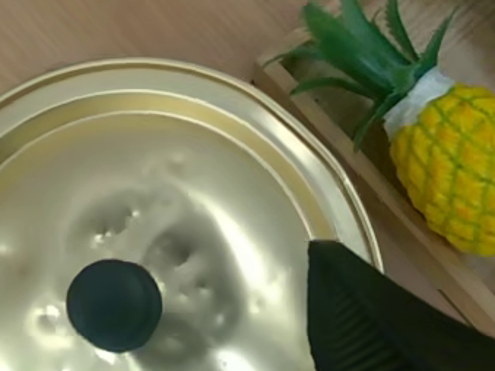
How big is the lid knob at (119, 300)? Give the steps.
Physical size ~ 2.5 cm
Opposite edges: (84, 336), (148, 272)
Size in pixels = sqrt((148 - 84)**2 + (336 - 272)**2) = 91 px
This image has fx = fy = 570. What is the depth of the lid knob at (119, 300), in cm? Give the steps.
Depth = focal length * physical size / size in pixels = 570 * 2.5 / 91 = 15.7 cm
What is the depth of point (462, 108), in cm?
21.1
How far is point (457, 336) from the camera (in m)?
0.073
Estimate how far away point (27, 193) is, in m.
0.199
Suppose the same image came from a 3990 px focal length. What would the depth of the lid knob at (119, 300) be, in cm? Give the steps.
Depth = focal length * physical size / size in pixels = 3990 * 2.5 / 91 = 109.6 cm
